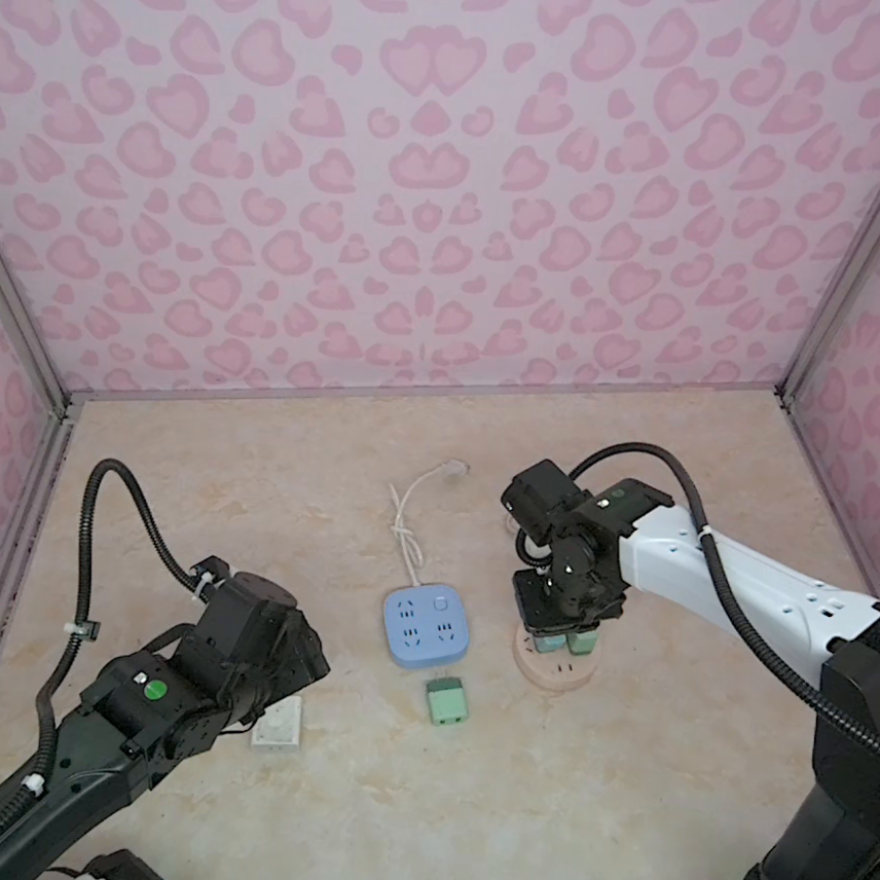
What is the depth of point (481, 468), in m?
1.137
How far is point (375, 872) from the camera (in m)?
0.797
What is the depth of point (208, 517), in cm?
108.7
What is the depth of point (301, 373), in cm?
123.7
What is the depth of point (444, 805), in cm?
83.7
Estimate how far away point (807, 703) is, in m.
0.444
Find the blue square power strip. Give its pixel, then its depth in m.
(426, 624), 0.940 m
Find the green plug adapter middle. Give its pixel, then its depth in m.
(447, 705), 0.889 m
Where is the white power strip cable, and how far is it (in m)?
(456, 468), 1.113 m
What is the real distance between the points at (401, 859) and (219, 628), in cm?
39.1
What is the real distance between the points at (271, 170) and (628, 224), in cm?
48.4
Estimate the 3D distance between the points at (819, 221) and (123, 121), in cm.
91.1
